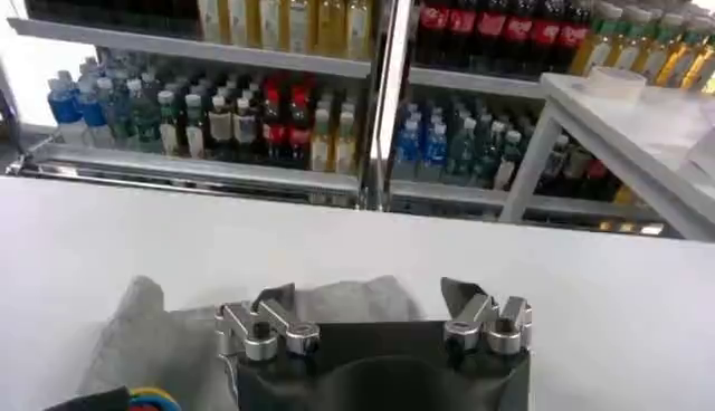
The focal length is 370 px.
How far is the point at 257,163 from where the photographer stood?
1.101m

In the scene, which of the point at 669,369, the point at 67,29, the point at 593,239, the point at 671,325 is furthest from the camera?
the point at 67,29

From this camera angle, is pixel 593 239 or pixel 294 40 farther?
pixel 294 40

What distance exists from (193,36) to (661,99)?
1.064 m

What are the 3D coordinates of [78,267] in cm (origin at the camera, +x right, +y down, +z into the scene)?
(-17.0, 3.3, 21.9)

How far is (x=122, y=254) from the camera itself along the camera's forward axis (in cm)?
23.1

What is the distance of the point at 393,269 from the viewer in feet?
0.819

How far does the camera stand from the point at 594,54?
932mm

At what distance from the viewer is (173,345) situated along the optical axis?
0.185 m

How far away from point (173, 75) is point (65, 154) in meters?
0.384

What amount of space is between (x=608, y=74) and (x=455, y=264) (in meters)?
0.666

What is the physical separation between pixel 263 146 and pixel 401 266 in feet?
3.035

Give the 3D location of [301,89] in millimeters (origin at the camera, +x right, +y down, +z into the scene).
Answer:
(-172, -344, 1040)

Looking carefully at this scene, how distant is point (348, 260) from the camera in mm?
251

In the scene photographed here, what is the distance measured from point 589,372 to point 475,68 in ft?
2.961

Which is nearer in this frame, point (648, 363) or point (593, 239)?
point (648, 363)

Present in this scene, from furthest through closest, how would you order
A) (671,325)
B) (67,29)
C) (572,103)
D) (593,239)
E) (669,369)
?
(67,29), (572,103), (593,239), (671,325), (669,369)

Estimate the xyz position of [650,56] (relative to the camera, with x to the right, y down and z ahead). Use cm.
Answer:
(73.6, -39.7, 93.2)

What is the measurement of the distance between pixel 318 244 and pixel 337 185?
2.689 feet

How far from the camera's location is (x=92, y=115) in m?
1.019

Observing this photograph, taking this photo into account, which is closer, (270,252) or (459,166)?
(270,252)

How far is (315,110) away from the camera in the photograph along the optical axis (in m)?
1.058

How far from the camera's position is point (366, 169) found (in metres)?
1.045
